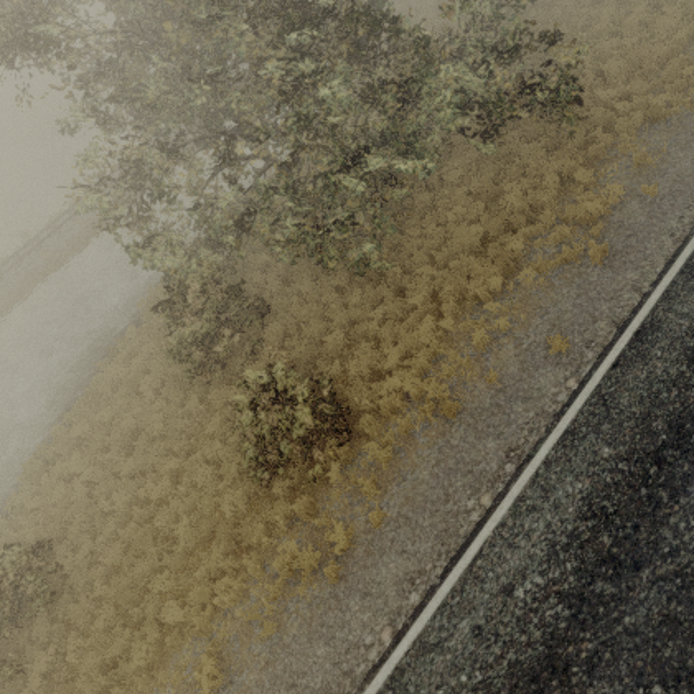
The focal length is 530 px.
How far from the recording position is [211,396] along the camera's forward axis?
1587 centimetres

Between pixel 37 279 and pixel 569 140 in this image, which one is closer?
pixel 569 140

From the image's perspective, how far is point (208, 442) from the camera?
49.4 ft

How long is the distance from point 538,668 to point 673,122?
13457 mm

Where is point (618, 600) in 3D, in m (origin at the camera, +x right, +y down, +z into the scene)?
(4.09, 3.73, 8.62)

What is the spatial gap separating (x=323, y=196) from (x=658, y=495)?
10772 mm

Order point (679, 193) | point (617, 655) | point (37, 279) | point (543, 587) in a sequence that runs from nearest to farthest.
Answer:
1. point (617, 655)
2. point (543, 587)
3. point (679, 193)
4. point (37, 279)

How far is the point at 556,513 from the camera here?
31.9 feet

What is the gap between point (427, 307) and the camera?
14131 millimetres

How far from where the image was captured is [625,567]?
880cm

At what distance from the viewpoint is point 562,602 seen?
29.4 ft

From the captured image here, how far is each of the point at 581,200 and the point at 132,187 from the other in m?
12.6

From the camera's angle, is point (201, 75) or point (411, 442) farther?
point (201, 75)

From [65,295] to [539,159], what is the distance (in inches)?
923

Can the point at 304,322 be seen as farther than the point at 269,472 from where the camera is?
Yes

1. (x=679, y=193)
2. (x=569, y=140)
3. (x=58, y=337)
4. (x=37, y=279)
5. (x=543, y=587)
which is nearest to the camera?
(x=543, y=587)

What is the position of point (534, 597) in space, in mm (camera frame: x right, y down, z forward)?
(3025, 3945, 9200)

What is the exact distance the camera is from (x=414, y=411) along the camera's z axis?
12.5m

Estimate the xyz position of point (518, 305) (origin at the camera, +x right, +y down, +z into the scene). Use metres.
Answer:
(4.12, -1.07, 12.72)

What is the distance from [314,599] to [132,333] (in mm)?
13221

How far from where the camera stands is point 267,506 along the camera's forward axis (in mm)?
13145

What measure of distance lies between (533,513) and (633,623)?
208cm
